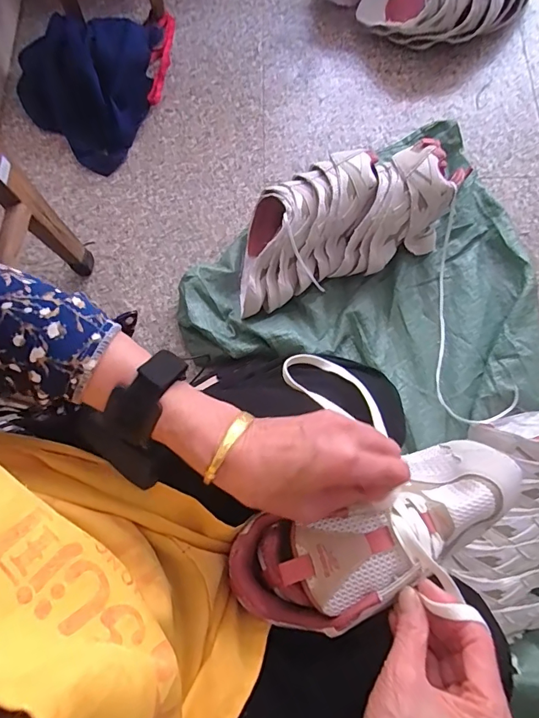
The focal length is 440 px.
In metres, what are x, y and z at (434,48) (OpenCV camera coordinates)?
(0.414, -0.779, 1.092)

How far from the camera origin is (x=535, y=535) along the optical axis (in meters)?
0.615

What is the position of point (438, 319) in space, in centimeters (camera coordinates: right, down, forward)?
(32.6, -7.7, 84.5)

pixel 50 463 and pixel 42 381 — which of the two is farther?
pixel 50 463

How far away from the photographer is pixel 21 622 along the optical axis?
0.687 feet

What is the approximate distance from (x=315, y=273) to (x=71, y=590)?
0.714 metres

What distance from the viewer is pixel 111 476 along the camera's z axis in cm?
33.2

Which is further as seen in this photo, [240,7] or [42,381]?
[240,7]

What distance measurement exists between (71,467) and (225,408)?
127mm

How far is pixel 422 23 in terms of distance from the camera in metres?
0.996

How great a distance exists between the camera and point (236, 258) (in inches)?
33.97

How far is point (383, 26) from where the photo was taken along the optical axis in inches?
41.83

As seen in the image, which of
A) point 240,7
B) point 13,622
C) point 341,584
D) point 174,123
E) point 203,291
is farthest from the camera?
point 240,7

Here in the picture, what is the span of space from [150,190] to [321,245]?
1.418 feet

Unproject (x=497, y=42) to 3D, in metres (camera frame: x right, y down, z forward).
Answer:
(0.573, -0.796, 1.096)

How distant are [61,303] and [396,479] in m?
0.251

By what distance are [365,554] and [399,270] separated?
0.668 meters

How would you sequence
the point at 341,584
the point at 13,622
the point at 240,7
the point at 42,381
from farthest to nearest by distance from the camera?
1. the point at 240,7
2. the point at 341,584
3. the point at 42,381
4. the point at 13,622

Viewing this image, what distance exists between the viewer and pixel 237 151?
1.010 meters

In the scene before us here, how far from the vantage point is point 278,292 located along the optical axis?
802mm

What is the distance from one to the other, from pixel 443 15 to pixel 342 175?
0.551 metres

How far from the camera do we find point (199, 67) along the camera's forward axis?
1131mm

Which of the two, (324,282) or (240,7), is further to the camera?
(240,7)
